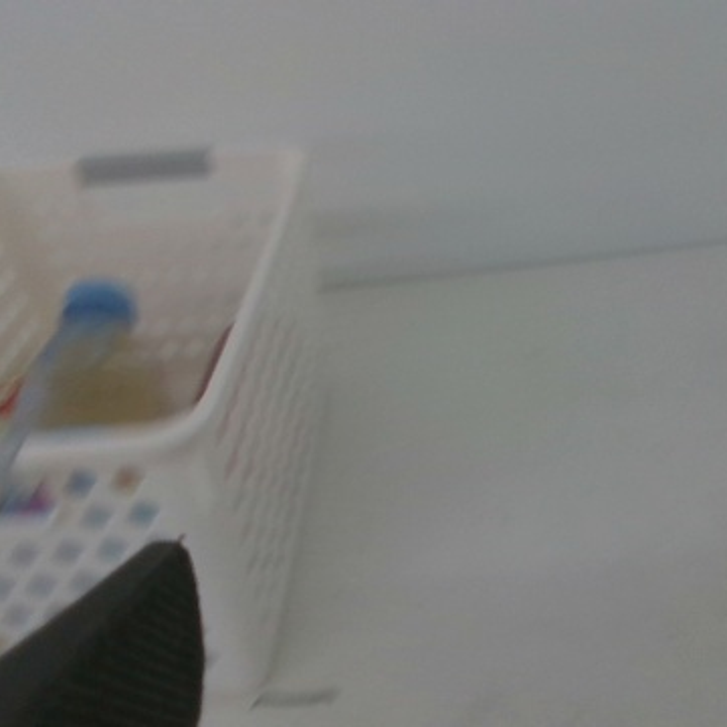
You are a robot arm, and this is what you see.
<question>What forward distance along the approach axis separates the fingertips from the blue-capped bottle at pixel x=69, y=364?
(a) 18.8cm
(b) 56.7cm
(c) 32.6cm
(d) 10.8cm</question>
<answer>c</answer>
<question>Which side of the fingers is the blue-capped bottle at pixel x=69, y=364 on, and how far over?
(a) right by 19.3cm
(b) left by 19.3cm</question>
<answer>b</answer>
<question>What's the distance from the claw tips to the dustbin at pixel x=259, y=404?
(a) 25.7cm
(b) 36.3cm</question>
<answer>a</answer>
